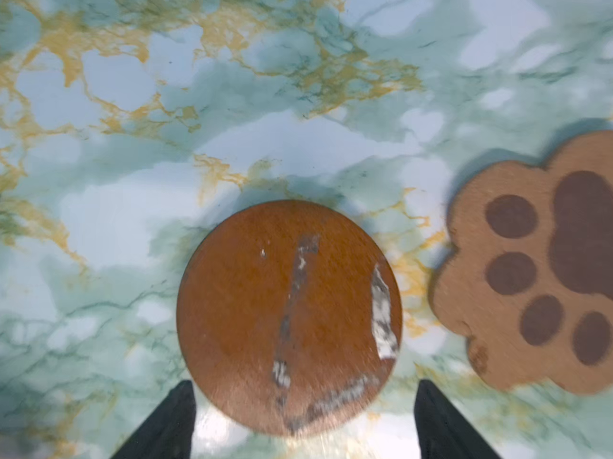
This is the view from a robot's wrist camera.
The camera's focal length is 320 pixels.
How wide does the scuffed brown disc located at (287, 271) measure? (Unit: inches)
Answer: roughly 4.1 in
